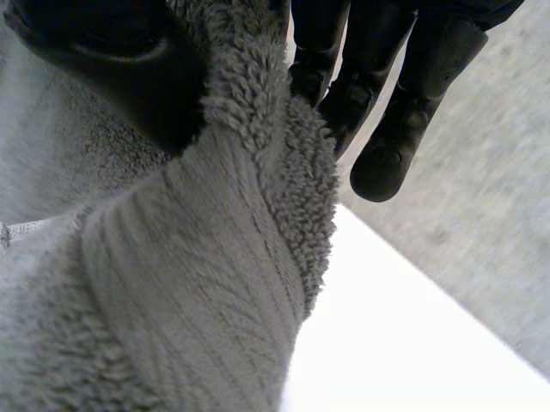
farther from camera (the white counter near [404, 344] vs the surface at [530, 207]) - the surface at [530, 207]
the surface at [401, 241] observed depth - 62.3 cm
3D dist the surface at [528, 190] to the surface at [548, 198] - 2.5 cm
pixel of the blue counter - blue counter not found
